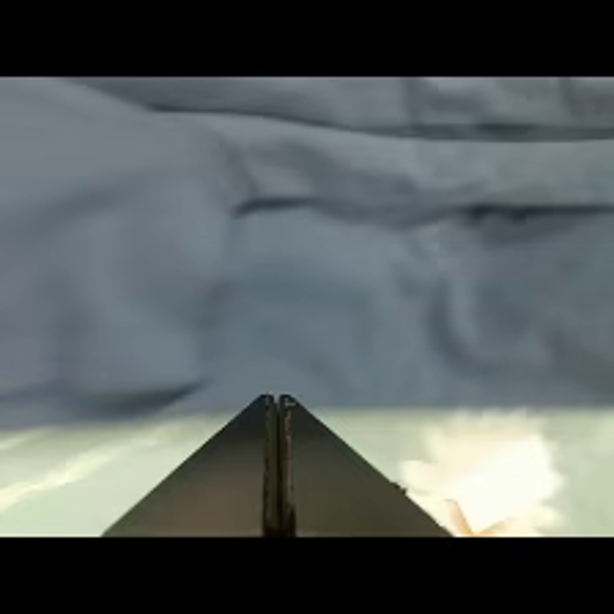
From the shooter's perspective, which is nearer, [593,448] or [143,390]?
[143,390]

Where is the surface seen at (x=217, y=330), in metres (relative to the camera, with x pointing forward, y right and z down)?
(0.301, -0.031, 0.006)

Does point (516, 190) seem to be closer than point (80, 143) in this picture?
No

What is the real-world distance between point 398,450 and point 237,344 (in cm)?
10.8

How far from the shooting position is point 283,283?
1.038 feet

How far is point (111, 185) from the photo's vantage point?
0.919 ft

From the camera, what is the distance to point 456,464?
362 millimetres

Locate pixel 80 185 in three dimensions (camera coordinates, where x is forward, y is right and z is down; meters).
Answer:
(0.274, -0.086, -0.055)

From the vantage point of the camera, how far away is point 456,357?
363 millimetres

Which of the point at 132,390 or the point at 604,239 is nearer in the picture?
the point at 132,390

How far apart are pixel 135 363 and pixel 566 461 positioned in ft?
0.89

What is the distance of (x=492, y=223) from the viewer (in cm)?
37.7

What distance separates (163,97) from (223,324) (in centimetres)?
10.5

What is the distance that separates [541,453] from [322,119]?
233 mm

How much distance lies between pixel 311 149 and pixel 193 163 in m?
0.06

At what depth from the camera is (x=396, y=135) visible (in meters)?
0.35

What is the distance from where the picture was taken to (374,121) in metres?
0.34

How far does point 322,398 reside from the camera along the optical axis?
12.78 inches

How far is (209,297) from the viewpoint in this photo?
0.30 m

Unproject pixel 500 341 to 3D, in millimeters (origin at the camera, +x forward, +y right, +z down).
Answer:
(378, 123, 14)

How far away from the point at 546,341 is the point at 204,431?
0.22m
